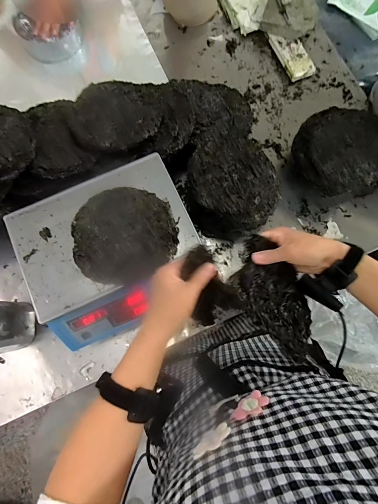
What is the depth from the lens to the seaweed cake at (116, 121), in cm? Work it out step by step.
Edges: (69, 116), (162, 116)
True span across the line of sight ≈ 20.5 cm
Apparent span = 162 − 69 = 93 px
Focal length ≈ 280 px
Distance from the camera = focal length × true span ÷ apparent span = 280 × 20.5 ÷ 93 = 61.7 cm
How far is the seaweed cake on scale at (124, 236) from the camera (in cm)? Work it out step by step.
Edges: (70, 232), (179, 232)
True span across the line of sight ≈ 20.6 cm
Apparent span = 179 − 70 = 109 px
Distance from the camera = focal length × true span ÷ apparent span = 280 × 20.6 ÷ 109 = 52.9 cm
